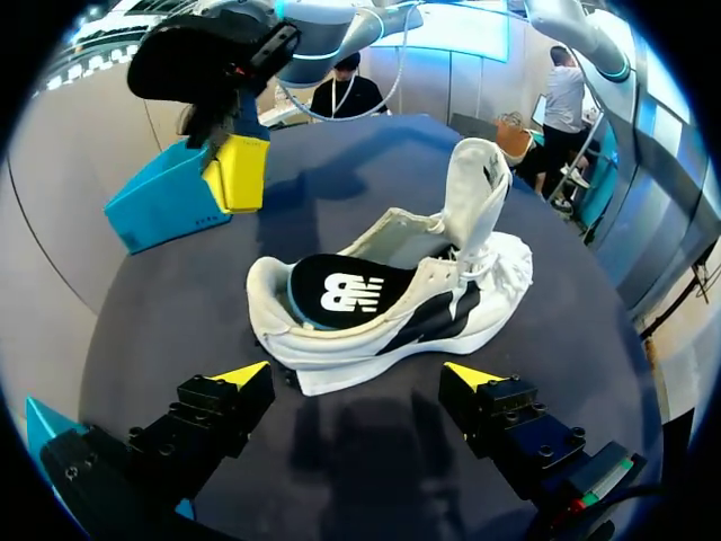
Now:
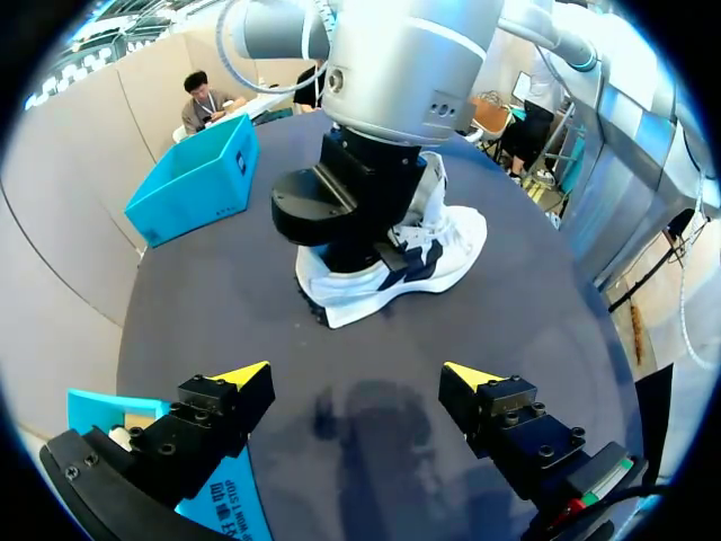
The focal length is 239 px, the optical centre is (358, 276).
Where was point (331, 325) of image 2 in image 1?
[306, 390]
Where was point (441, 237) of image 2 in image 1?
[480, 277]
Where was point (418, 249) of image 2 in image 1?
[448, 295]
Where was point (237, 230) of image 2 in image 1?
[215, 244]
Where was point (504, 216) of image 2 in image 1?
[543, 249]
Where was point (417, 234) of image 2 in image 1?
[449, 273]
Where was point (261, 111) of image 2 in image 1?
[276, 121]
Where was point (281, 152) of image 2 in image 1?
[283, 160]
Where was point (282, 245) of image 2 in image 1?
hidden
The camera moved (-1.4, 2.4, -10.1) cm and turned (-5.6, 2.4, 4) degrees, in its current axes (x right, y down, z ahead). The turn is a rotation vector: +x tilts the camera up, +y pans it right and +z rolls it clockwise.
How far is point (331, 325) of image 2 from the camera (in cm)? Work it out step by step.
In image 1: (306, 390)
Lens distortion: too large to triangulate
Depth by eye ≈ 30.1 cm
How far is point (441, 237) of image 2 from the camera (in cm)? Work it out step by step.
In image 1: (480, 277)
Lens distortion: too large to triangulate
Depth by eye ≈ 27.2 cm
